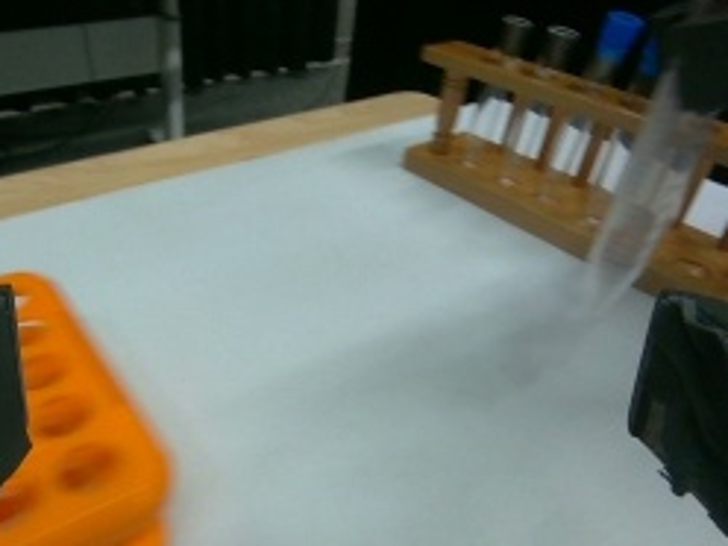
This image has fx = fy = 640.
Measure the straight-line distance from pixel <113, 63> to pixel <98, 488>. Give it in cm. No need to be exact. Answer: Just about 175 centimetres.
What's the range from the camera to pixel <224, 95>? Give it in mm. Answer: Approximately 2332 millimetres.
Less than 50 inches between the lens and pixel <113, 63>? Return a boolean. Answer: False
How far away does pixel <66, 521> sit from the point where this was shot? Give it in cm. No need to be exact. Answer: Approximately 15 centimetres.
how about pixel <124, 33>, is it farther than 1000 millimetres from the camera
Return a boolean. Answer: True
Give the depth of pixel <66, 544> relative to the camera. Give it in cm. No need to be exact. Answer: 15 centimetres or so.
